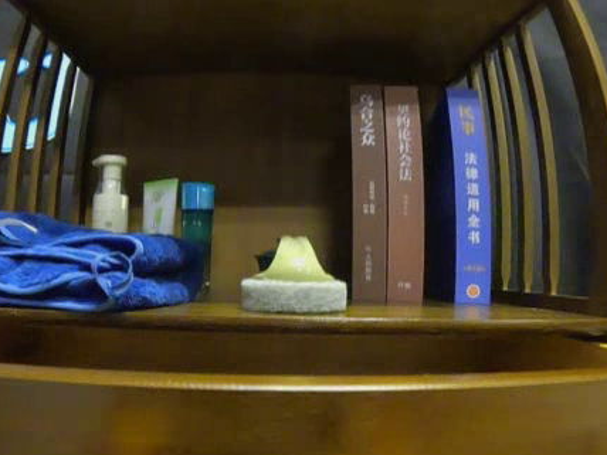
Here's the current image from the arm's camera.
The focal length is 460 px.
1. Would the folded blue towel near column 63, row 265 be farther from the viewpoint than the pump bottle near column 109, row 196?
no
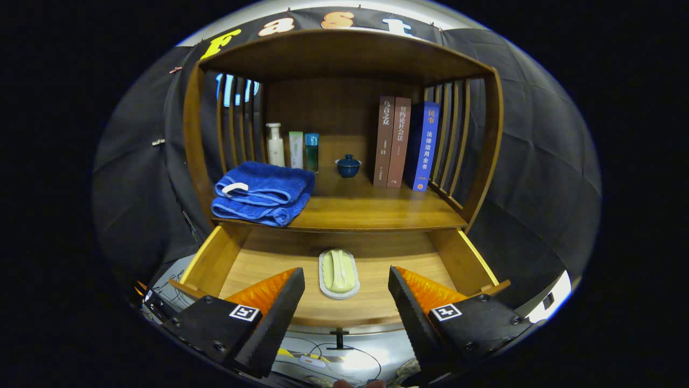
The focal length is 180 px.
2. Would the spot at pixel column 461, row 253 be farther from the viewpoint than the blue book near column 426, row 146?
no
